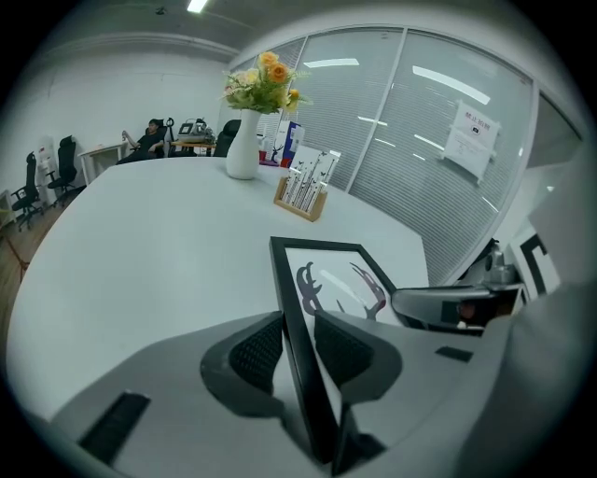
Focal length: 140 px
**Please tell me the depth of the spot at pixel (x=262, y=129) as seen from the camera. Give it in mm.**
1607

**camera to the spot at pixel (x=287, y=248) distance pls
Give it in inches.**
6.7

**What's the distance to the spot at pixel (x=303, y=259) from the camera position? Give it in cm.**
16.1

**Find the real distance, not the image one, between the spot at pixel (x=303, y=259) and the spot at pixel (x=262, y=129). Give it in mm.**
2172

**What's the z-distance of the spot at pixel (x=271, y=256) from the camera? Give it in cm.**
16.1

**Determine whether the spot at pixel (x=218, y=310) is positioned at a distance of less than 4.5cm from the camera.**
No.

